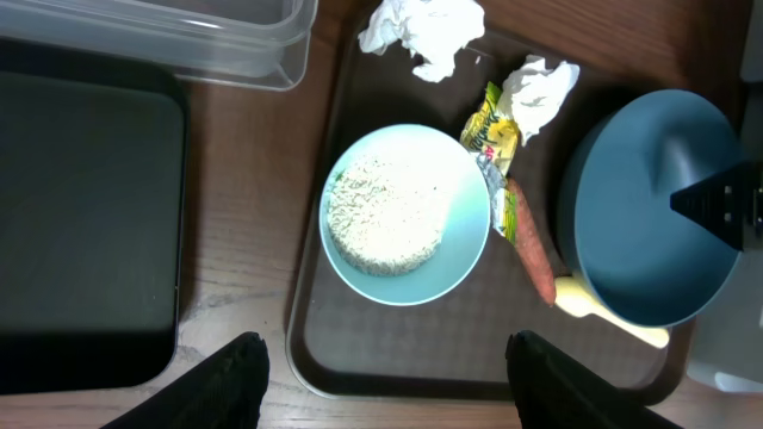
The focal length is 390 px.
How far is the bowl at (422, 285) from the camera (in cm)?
25.9
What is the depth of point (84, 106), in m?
0.236
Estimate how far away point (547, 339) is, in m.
0.354
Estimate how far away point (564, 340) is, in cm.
35.9
